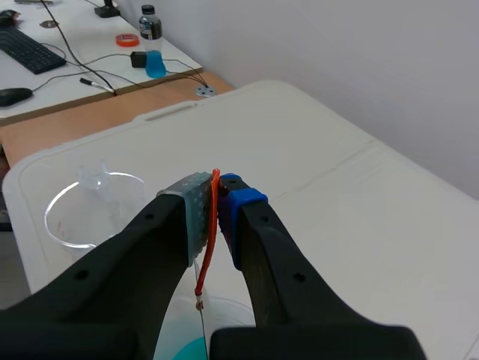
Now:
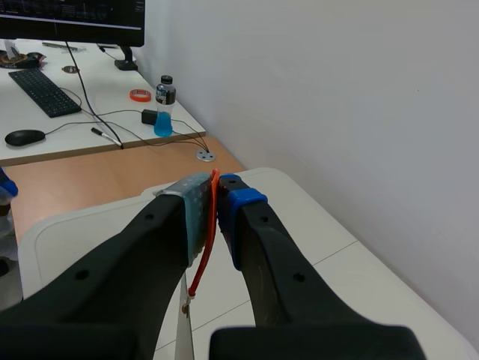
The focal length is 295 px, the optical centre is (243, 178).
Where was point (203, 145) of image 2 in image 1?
[201, 81]
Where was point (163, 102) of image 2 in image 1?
[149, 37]
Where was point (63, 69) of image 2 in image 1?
[41, 25]
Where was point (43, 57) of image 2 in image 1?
[18, 14]
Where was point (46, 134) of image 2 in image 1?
[33, 91]
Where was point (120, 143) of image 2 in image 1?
[112, 90]
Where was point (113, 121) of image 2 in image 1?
[102, 69]
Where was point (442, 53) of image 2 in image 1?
out of view
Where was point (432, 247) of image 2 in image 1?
[467, 139]
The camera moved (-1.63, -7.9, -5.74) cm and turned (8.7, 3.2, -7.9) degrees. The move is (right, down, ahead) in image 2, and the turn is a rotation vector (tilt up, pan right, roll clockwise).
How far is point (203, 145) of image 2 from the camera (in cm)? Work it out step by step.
In image 1: (201, 81)
Lens distortion: small
Corrected for the turn = (201, 81) rotated by (-8.7, -3.2, 7.9) degrees = (196, 122)
Parallax in y = 122 - 145 = -23 px
Pixels from centre = 122 - 178 = -56 px
Depth = (focal length × move down - pixels from centre × move ahead) / parallax = (295 × (-7.9) - (-56) × (-5.74)) / (-23) = (-2330.5 - 321.44) / (-23) = -2651.94 / (-23) = 115.3 cm
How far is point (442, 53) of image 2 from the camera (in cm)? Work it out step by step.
In image 1: out of view, so can't triangulate
Depth by eye ≈ 51.3 cm
